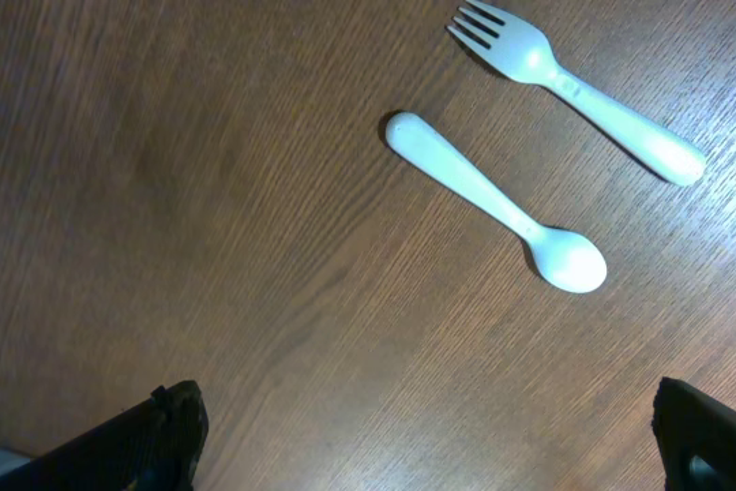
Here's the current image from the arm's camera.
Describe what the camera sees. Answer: A pale fork and a pale spoon lie on a brown wood-grain surface, towards the upper right of the view. The dark tips of a gripper show at the bottom left and bottom right corners. The rest of the surface is mostly bare.
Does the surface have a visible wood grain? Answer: Yes, it does.
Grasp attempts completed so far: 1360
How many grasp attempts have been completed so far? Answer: So far, 1360 grasp attempts have been completed.
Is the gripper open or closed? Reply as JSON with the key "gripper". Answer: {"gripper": "open"}
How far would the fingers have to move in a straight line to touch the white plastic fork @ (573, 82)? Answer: Around 19.6 cm.
